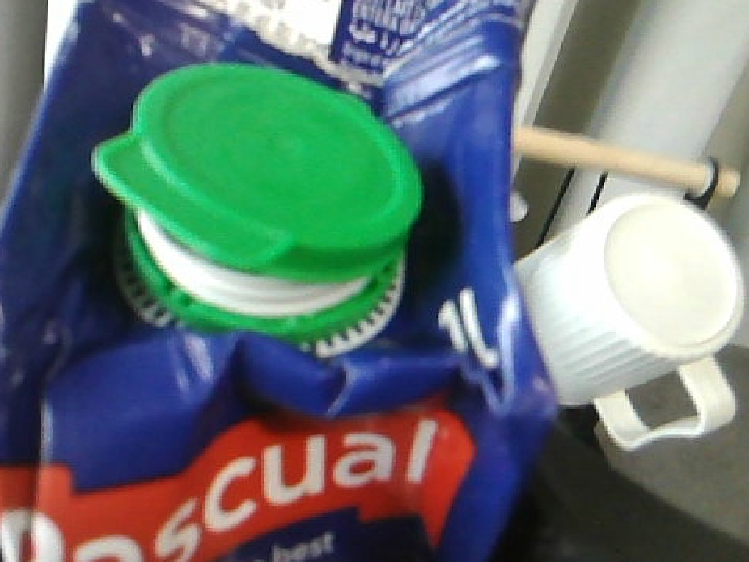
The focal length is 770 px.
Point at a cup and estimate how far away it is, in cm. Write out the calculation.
Position in the image: (635, 293)
Edges: (603, 206), (687, 437)
Size in the image = sqrt((687 - 603)**2 + (437 - 206)**2) = 246 px
Physical size ~ 10.4 cm
Depth = focal length * physical size / size in the image = 770 * 10.4 / 246 = 32.6 cm
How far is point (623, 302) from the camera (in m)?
0.319
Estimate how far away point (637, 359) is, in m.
0.322
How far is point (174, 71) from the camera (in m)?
0.095
